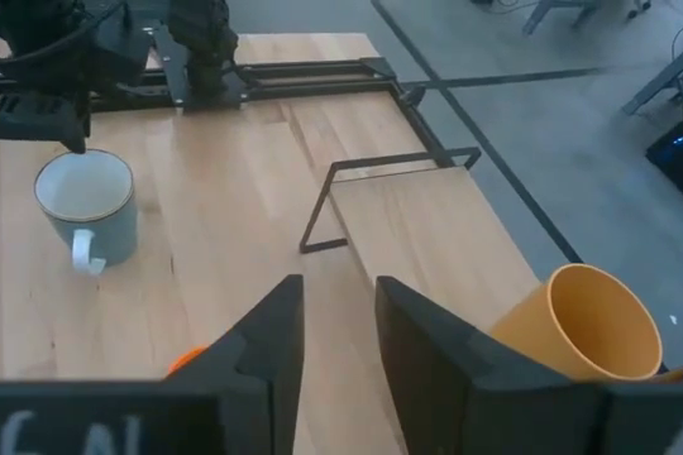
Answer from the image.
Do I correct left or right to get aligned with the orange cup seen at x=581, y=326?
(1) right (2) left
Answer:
1
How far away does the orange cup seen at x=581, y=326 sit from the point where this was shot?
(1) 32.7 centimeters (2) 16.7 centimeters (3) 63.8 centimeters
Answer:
1
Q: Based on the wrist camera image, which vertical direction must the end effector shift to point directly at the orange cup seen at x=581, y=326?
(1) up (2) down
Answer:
2
